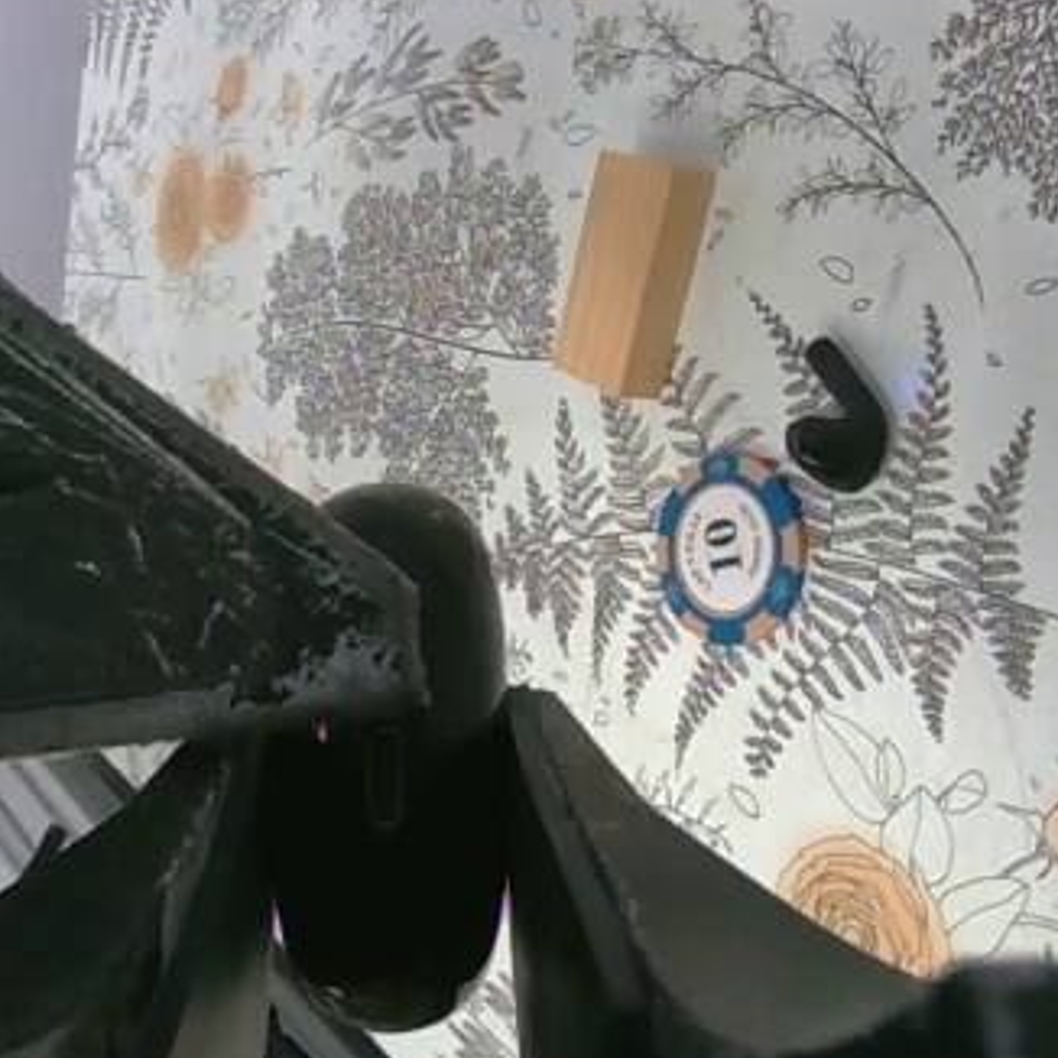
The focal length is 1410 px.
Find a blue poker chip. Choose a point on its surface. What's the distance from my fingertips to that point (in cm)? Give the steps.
Where the fingertips would meet: pixel (391, 724), depth ≈ 14.9 cm
Blue poker chip: pixel (725, 520), depth ≈ 29.2 cm
Ahead = object depth − fingertip depth = 29.2 − 14.9 = 14.3 cm
Right of the fingertips ≈ 6.9 cm
Down from the fingertips ≈ -2.5 cm
Total distance = √(ahead² + right² + down²) = √(14.3² + 6.9² + (-2.5)²) = 16.1 cm
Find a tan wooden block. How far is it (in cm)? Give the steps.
Location: (647, 202)
Edge pixels: (606, 389), (657, 161)
Size in the image = √((657 − 606)² + (389 − 161)²) = 234 px
True size ≈ 4.9 cm
Depth = focal length × true size / size in the image = 1410 × 4.9 / 234 = 29.5 cm
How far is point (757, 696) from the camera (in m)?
0.288
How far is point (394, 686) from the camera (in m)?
0.122
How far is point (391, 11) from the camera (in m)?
0.400
